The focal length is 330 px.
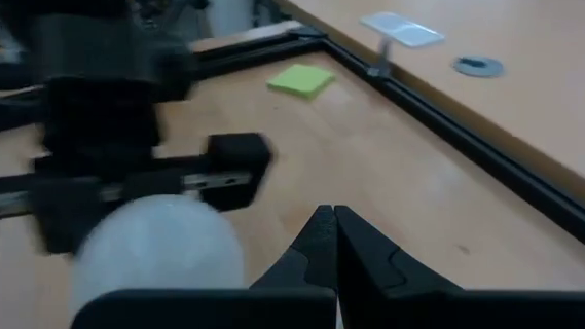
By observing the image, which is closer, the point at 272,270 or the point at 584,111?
the point at 272,270

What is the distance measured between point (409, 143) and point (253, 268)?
226mm

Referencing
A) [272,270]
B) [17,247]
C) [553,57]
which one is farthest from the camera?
[553,57]

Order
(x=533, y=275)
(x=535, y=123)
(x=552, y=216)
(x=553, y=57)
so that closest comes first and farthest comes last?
(x=533, y=275), (x=552, y=216), (x=535, y=123), (x=553, y=57)

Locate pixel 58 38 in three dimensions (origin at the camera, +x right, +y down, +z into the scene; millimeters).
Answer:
(-96, -52, 138)

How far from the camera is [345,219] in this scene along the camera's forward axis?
9.4 cm

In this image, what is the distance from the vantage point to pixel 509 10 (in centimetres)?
69.1

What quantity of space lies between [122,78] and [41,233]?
91 mm

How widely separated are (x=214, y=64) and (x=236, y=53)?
0.051 m

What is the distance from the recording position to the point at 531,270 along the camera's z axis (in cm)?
25.5

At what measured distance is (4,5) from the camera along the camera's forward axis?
17.0 centimetres

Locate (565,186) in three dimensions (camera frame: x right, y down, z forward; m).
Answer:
(0.277, 0.022, 0.330)

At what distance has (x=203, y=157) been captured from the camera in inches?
8.25

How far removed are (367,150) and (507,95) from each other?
0.752ft

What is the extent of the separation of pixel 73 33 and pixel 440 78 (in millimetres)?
474

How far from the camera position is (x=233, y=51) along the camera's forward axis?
0.591 meters

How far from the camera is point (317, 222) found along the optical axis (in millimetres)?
91

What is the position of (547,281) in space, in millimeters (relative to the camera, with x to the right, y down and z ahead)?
(192, 88, 247)

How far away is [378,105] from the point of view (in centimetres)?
45.0

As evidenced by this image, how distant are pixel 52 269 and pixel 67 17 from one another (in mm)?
241

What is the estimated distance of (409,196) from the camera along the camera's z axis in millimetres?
323

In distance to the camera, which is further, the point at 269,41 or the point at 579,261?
the point at 269,41

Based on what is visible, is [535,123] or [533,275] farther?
[535,123]
